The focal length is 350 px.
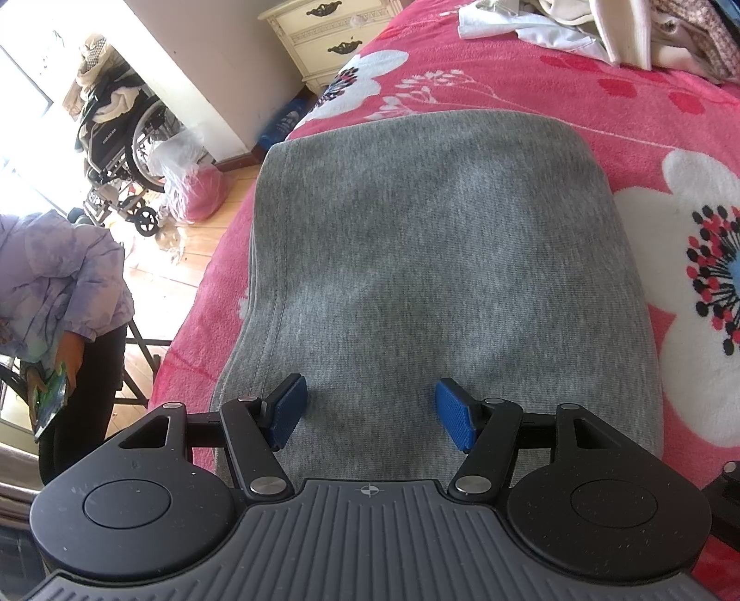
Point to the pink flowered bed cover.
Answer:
(647, 116)

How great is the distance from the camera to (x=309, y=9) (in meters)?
0.886

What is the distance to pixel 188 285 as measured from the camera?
3.772 ft

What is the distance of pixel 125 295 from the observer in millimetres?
667

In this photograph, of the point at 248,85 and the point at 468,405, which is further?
the point at 248,85

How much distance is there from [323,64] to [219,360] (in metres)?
1.333

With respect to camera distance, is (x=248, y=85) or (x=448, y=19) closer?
(x=448, y=19)

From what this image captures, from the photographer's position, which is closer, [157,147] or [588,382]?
[588,382]

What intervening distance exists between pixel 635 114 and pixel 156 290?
156.2 cm

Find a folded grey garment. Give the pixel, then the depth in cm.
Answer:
[435,259], 16.8 cm

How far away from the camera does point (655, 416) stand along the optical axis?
0.120 metres

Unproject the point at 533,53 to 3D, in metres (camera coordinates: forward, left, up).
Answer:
(0.307, -0.196, 0.304)

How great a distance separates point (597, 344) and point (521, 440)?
80mm

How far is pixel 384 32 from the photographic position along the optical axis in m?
0.472

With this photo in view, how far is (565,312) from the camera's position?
14.1cm

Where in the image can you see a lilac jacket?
[59,286]

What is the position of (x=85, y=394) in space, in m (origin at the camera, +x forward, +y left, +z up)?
(0.497, 0.583, -0.189)

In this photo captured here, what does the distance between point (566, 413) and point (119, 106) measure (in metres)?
1.678

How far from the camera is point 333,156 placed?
0.193 metres

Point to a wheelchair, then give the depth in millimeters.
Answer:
[124, 153], 1151 millimeters

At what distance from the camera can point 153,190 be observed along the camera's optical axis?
4.352 ft

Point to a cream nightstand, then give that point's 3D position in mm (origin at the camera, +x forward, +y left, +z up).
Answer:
(333, 32), at (967, 143, 985)
